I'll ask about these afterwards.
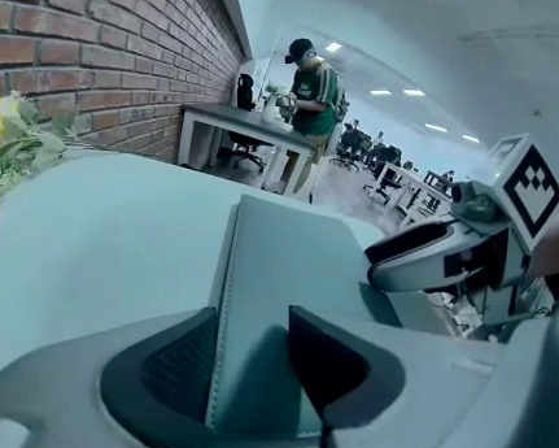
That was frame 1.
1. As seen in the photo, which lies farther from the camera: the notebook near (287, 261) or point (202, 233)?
point (202, 233)
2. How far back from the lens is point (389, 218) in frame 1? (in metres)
3.205
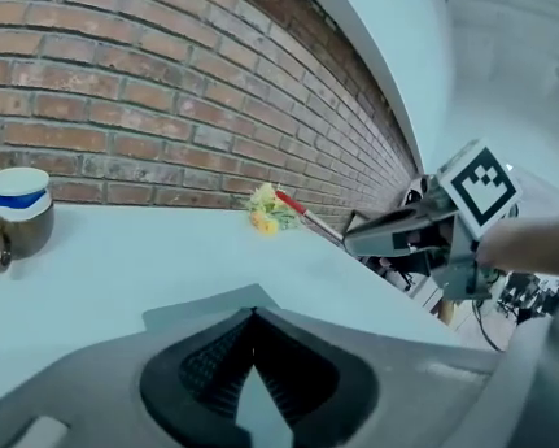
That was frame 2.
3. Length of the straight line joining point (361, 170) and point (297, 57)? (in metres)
0.826
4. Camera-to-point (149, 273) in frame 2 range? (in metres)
0.213
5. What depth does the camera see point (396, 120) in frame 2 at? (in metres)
1.216
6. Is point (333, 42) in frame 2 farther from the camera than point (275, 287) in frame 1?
yes
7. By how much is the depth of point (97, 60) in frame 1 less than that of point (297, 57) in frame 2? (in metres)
0.236
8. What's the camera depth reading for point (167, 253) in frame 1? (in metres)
0.137
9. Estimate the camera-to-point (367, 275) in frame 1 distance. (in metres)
0.160
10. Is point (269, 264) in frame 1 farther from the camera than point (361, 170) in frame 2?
no
